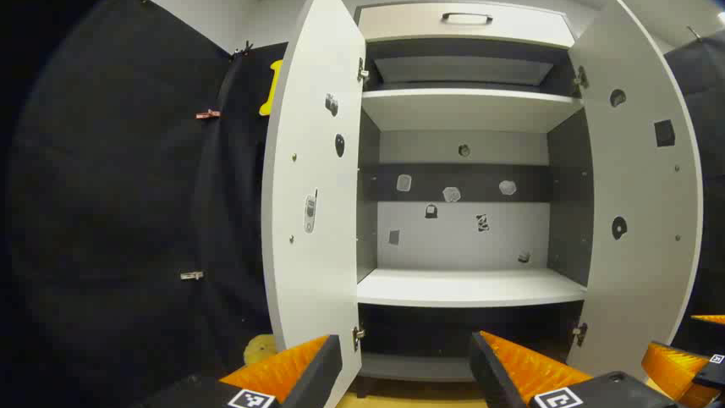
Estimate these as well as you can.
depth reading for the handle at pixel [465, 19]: 16.7 inches
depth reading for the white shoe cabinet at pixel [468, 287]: 19.2 inches
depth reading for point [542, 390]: 2.5 inches
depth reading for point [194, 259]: 35.2 inches
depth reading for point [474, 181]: 27.3 inches
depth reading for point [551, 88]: 20.7 inches
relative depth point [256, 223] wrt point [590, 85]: 24.6 inches
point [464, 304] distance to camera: 15.9 inches
